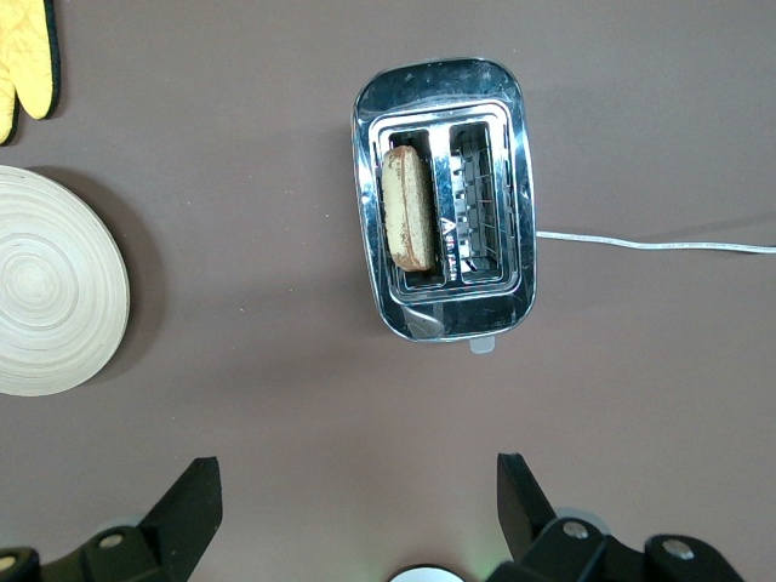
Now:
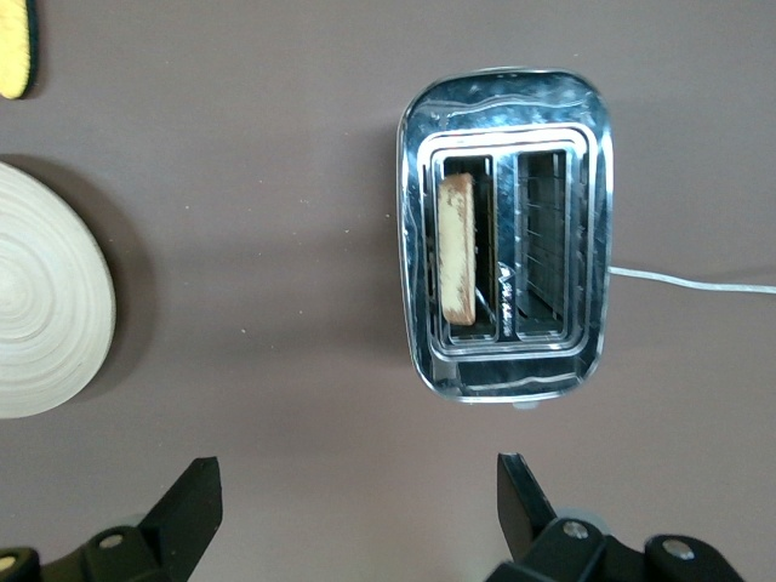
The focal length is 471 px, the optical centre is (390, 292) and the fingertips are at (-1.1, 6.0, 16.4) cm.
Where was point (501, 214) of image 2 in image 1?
[439, 177]
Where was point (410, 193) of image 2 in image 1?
[364, 166]
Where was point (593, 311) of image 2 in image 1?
[524, 254]
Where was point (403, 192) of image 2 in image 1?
[358, 166]
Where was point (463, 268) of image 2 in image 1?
[403, 217]
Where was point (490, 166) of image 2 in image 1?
[427, 139]
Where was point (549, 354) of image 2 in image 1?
[490, 294]
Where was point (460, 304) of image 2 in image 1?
[404, 248]
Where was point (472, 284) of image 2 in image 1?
[415, 233]
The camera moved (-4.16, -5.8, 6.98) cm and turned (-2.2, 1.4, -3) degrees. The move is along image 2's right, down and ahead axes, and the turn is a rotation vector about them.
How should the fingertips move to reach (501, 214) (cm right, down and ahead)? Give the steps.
Match in image 1: (439, 177)
Lens distortion: small
With the camera's turn undone = (439, 177) rotated by (2.2, -1.4, 3) degrees = (434, 160)
Shift in x = 434 − 501 = -67 px
Pixels from centre = 434 − 390 = 44 px
Depth = (focal length × move right − pixels from centre × move ahead) / shift = (471 × (-4.16) − 44 × 6.98) / (-67) = (-1959.36 − 307.12) / (-67) = -2266.48 / (-67) = 33.8 cm
Right of the camera = (x − centre x) × depth / focal length = (501 − 390) × 33.8 / 471 = 8.0 cm
Down from the camera = (y − centre y) × depth / focal length = (214 − 292) × 33.8 / 471 = -5.6 cm
From the fingertips = (right, down, depth) − fingertips = (8.0, -5.6, 33.8) − (-1.1, 6.0, 16.4) = (9.1, -11.6, 17.4) cm
Would closing now pinch that exact spot? no
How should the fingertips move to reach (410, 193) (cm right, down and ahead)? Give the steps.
Match in image 1: (364, 166)
Lens distortion: small
With the camera's turn undone = (364, 166) rotated by (2.2, -1.4, 3) degrees = (359, 145)
Shift in x = 359 − 410 = -51 px
Pixels from centre = 359 − 390 = -31 px
Depth = (focal length × move right − pixels from centre × move ahead) / shift = (471 × (-4.16) − (-31) × 6.98) / (-51) = (-1959.36 − (-216.38)) / (-51) = -1742.98 / (-51) = 34.2 cm
Right of the camera = (x − centre x) × depth / focal length = (410 − 390) × 34.2 / 471 = 1.5 cm
Down from the camera = (y − centre y) × depth / focal length = (193 − 292) × 34.2 / 471 = -7.2 cm
From the fingertips = (right, down, depth) − fingertips = (1.5, -7.2, 34.2) − (-1.1, 6.0, 16.4) = (2.6, -13.2, 17.8) cm
Would closing now pinch that exact spot? no
